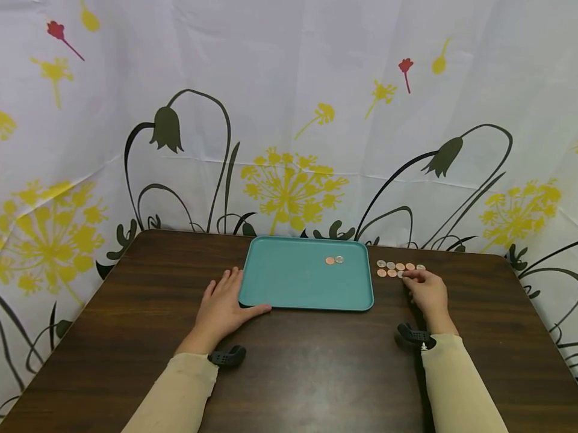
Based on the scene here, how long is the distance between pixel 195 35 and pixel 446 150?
0.544m

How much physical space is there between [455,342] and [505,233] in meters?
0.415

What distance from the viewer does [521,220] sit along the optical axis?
2.280ft

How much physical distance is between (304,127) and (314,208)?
9.13 inches

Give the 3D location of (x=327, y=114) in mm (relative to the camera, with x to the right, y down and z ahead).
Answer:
(78, -228, 588)

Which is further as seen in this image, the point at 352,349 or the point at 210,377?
the point at 352,349

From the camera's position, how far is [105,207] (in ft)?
2.264

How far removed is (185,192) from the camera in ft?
2.508

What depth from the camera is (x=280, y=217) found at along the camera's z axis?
2.549 ft

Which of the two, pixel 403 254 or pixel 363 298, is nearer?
pixel 363 298

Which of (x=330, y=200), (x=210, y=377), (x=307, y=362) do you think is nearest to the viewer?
(x=210, y=377)

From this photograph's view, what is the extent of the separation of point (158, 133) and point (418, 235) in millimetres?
687

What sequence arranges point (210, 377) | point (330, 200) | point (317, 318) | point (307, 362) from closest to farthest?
point (210, 377)
point (307, 362)
point (317, 318)
point (330, 200)

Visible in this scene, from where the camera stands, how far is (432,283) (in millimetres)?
631

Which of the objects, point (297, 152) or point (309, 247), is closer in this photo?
point (297, 152)

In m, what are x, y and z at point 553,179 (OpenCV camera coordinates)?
(0.646, -0.102, 0.640)

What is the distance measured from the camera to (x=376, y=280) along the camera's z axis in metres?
0.717

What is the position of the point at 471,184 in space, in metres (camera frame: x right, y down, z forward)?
(0.439, -0.086, 0.657)

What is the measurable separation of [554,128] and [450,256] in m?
0.421

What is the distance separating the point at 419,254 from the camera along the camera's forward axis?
79.7cm

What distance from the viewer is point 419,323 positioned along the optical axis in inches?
24.63

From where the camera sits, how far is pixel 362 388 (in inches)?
20.81

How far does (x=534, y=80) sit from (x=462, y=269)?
20.27 inches
